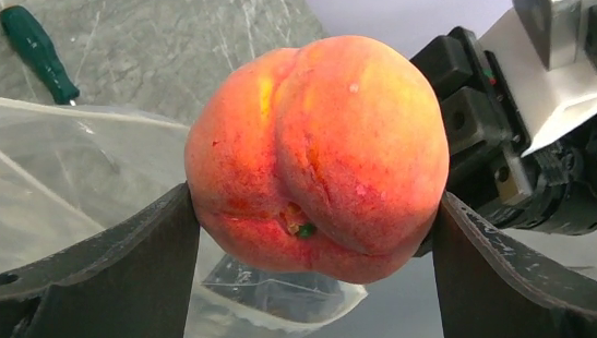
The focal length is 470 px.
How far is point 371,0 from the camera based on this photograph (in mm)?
712

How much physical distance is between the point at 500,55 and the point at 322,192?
0.117 meters

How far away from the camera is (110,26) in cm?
48.3

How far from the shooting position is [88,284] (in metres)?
0.081

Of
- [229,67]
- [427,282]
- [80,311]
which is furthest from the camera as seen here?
[427,282]

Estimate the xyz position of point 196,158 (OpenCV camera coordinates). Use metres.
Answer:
(-0.026, -0.003, 0.126)

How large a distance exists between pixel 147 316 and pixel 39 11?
16.65 inches

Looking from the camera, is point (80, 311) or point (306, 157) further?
point (306, 157)

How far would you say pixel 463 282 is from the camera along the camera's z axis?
111 millimetres

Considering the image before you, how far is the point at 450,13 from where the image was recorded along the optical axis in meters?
0.670

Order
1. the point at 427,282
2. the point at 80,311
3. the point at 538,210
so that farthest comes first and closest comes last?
the point at 427,282 > the point at 538,210 > the point at 80,311

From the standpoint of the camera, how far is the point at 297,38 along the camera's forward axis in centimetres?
69.8

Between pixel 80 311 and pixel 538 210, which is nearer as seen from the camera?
pixel 80 311

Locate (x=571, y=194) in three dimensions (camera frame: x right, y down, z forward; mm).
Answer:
(133, 13, 218)

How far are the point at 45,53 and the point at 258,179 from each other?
1.194 feet

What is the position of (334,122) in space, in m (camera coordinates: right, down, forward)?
(0.009, -0.011, 0.112)

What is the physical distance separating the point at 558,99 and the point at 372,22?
2.008ft

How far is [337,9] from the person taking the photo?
0.746 metres

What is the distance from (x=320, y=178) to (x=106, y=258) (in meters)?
0.049

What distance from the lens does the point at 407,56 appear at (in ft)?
2.426

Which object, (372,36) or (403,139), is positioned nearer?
(403,139)

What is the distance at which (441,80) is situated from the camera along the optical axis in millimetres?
178

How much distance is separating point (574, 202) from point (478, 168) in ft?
0.265
